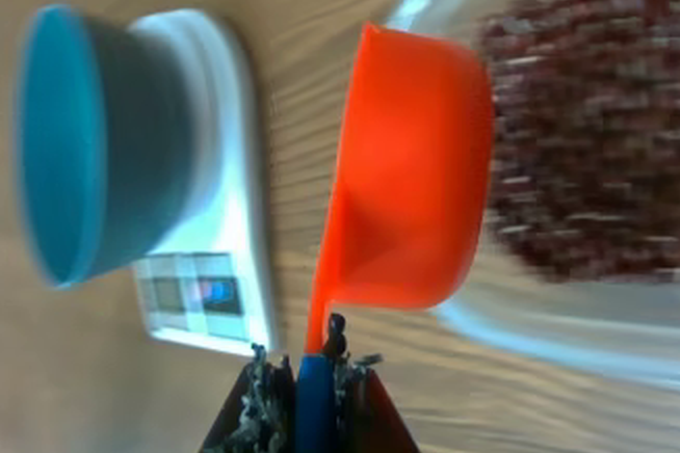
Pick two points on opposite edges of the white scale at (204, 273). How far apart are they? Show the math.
True size ≈ 21.4 cm
Edges: (182, 11), (209, 347)
Size in pixels = √((209 − 182)² + (347 − 11)²) = 337 px
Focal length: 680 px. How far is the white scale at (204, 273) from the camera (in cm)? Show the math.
Distance = focal length × true size / size in pixels = 680 × 21.4 / 337 = 43.2 cm
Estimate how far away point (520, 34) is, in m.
0.21
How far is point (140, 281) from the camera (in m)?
0.51
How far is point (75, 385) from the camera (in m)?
0.69
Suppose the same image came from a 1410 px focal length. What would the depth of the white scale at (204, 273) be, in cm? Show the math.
Distance = focal length × true size / size in pixels = 1410 × 21.4 / 337 = 89.5 cm
